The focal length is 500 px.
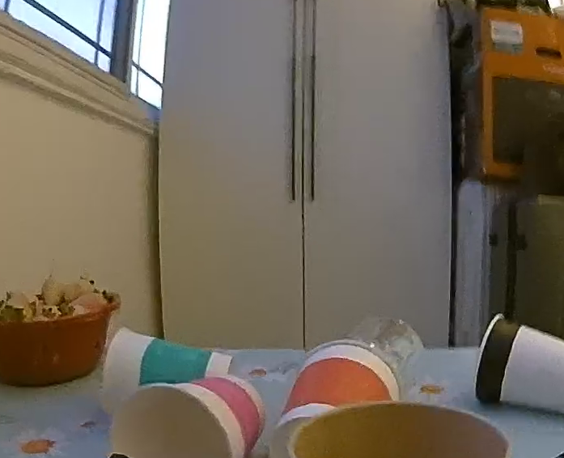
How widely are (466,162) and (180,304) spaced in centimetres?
108.4

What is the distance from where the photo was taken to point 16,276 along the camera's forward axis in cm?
94.7

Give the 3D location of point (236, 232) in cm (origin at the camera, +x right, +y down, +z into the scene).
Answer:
(-15.4, 1.0, 170.9)

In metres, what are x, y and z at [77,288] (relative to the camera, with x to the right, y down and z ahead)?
(-0.243, 0.061, 0.555)

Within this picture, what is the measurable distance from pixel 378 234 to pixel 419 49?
674 mm

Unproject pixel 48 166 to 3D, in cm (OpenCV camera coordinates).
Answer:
(-54.5, -16.4, 107.6)

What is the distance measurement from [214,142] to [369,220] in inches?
23.38

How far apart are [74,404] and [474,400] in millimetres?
354

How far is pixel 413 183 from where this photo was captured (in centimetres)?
164.9

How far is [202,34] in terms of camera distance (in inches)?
67.36

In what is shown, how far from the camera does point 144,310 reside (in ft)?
5.42

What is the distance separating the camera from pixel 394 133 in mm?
1652

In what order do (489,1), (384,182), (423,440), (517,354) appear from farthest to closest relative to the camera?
(384,182), (489,1), (517,354), (423,440)

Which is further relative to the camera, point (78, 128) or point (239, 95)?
point (239, 95)

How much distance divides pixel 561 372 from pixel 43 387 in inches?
18.71

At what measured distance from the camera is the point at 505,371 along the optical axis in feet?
1.14

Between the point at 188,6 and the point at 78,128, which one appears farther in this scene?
the point at 188,6

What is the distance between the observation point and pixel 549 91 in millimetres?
1308

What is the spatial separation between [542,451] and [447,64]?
5.214ft

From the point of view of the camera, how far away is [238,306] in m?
1.71

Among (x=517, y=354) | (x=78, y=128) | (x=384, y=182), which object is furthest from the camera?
(x=384, y=182)

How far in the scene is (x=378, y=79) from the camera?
1654 millimetres
